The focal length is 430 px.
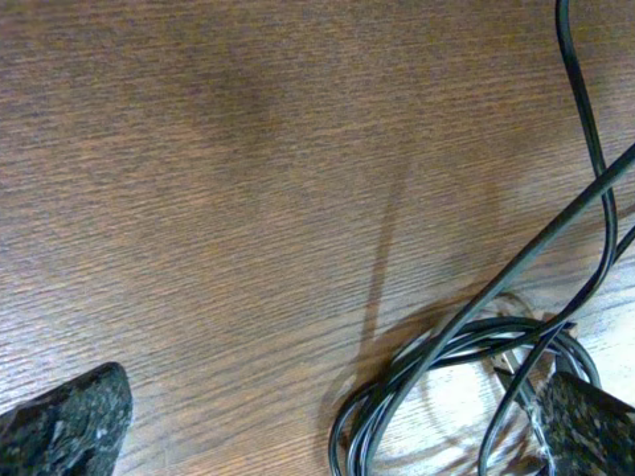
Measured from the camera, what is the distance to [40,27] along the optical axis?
0.11 metres

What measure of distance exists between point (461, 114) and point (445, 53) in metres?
0.02

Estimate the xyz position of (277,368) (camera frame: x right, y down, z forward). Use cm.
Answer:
(-1.5, 4.8, 16.0)

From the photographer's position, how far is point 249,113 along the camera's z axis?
0.13 m

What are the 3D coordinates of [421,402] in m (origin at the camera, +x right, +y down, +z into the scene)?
(0.045, 0.072, 0.184)

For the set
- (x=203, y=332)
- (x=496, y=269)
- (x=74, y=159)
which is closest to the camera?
(x=74, y=159)

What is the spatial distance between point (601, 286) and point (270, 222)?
155 mm

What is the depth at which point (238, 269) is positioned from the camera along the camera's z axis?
0.473ft

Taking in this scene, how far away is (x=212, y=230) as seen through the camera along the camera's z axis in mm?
138

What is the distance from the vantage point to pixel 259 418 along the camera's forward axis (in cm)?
16.6

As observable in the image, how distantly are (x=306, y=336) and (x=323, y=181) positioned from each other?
0.06 meters

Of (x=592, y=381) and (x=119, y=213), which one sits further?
(x=592, y=381)

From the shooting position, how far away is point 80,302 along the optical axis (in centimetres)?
13.6

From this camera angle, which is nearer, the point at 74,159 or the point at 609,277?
the point at 74,159

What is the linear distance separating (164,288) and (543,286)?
0.495 ft

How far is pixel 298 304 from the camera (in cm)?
15.4

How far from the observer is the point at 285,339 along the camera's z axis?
0.16 meters

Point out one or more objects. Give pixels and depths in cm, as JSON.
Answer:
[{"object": "coil", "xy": [451, 384], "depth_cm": 18.4}]
